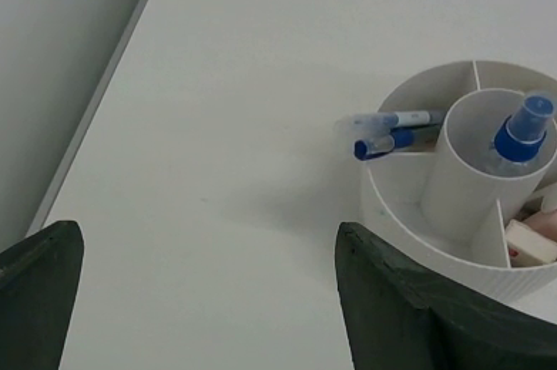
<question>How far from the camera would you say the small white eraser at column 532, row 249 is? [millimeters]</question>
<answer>About 311 mm from the camera.</answer>
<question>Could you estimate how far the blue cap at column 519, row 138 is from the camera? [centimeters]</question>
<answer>It's about 29.2 cm away.</answer>
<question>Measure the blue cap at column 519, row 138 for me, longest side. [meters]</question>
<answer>0.041 m or so.</answer>
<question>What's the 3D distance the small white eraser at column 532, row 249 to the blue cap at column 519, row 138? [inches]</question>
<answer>Around 2.6 in, point to point.</answer>
